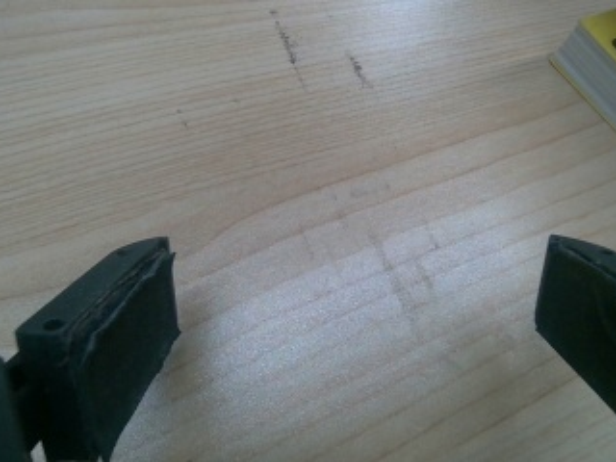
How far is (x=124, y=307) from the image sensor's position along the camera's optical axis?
2.72 inches

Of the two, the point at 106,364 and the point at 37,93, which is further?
the point at 37,93

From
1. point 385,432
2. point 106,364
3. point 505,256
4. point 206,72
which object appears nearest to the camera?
point 106,364

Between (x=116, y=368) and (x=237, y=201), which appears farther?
(x=237, y=201)

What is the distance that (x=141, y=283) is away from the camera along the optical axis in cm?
7.4

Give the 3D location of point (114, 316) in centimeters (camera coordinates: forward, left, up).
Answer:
(6.6, 3.1, -1.4)

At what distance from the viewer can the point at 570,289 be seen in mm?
81

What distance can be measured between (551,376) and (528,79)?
105 mm

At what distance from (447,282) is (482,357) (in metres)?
0.021

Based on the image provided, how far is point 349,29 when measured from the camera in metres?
0.158

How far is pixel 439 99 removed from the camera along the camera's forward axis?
0.476 feet

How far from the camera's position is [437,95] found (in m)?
0.145

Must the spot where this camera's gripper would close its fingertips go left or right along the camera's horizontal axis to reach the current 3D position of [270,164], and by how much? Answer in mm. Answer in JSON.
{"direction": "left", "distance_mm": 23}

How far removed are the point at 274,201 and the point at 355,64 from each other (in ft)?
0.208

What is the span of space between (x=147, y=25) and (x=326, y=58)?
6.7 centimetres

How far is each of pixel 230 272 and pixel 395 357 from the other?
49 mm

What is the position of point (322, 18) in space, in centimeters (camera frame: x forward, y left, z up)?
(16.0, -0.6, 8.2)

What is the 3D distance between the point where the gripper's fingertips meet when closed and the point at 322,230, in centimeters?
1.3

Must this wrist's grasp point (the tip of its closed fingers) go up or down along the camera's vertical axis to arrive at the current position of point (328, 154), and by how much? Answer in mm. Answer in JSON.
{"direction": "up", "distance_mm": 31}

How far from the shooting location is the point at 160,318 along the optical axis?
8.3 centimetres

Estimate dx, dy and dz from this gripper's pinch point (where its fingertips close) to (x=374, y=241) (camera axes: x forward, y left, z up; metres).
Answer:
(0.008, -0.008, 0.003)

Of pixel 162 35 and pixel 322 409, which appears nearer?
pixel 322 409

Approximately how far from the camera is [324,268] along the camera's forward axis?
0.380 feet

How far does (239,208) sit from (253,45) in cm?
6.8

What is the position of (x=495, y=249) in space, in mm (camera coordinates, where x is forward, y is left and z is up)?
(121, -55, -5)

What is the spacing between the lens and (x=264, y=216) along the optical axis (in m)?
0.122

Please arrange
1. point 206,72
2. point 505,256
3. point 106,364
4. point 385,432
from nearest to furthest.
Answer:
point 106,364, point 385,432, point 505,256, point 206,72
